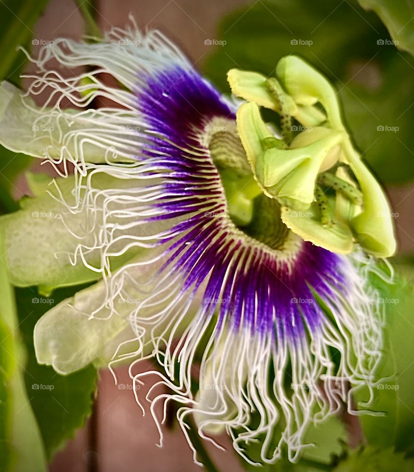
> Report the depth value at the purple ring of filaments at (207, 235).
That's 0.096m.
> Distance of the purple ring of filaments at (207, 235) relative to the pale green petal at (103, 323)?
They're about 0.017m apart.
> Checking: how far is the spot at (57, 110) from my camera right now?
The camera is 0.096m from the spot at (57, 110).
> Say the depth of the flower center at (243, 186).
About 0.098m from the camera.
